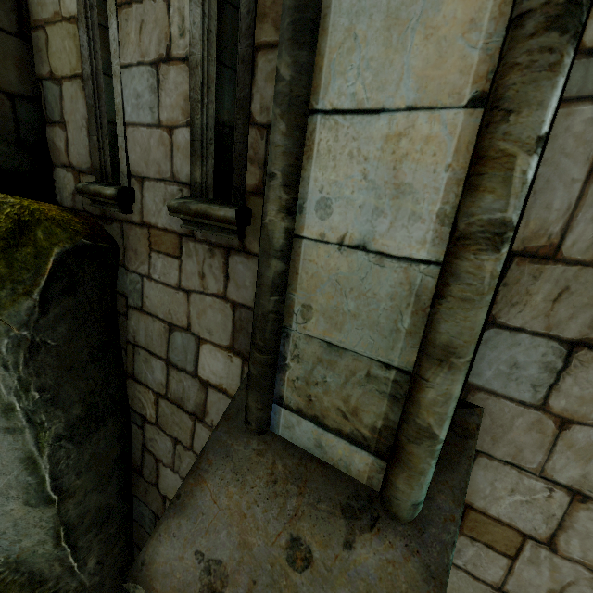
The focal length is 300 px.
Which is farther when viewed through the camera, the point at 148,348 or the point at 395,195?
the point at 148,348

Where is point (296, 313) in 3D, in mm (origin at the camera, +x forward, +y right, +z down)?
(938, -1, 54)

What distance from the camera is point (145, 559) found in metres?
0.98

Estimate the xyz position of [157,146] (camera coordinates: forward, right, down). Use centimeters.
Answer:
(171, -80, -87)

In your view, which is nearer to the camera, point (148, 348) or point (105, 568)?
point (148, 348)

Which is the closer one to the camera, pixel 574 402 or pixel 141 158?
pixel 574 402

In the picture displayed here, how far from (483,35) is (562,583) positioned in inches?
69.8

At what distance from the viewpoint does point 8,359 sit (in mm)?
1659

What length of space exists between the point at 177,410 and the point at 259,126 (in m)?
1.90

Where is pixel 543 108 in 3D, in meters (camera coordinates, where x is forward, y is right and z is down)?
(0.53, 0.44, -0.34)

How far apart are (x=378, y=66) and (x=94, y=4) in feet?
7.01

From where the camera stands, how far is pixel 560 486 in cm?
105

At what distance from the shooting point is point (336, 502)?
95cm

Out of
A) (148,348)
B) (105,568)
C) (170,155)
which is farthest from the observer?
(105,568)

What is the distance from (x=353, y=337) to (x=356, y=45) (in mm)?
714

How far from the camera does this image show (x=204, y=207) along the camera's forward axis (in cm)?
150

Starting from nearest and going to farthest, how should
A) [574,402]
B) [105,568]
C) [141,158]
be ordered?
[574,402] < [141,158] < [105,568]

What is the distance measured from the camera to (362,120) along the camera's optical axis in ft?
2.32

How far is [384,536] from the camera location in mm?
873

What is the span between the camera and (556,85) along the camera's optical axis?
0.53 metres

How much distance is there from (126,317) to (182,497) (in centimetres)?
160

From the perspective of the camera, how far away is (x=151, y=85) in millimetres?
1630

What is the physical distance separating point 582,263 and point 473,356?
53cm
